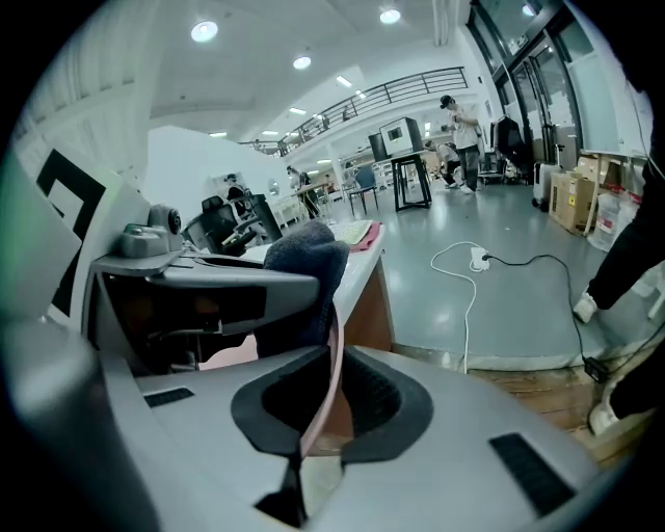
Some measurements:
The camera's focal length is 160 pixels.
What is the distance between the point at column 451, row 255 and the point at column 392, row 154, measured point to point?
[A] 0.82m
[B] 0.57m
[C] 1.17m
[D] 1.69m
D

Please report the distance between the lens and the point at column 353, row 230.
[A] 0.07m
[B] 0.32m
[C] 0.15m
B

Which one is farther, camera-wise: the point at column 462, row 317 or the point at column 451, row 255?
[A] the point at column 462, row 317
[B] the point at column 451, row 255
B

distance from camera to the point at column 207, row 182?
[A] 2.37m
[B] 23.33m
[C] 5.08m
[D] 10.88m
A

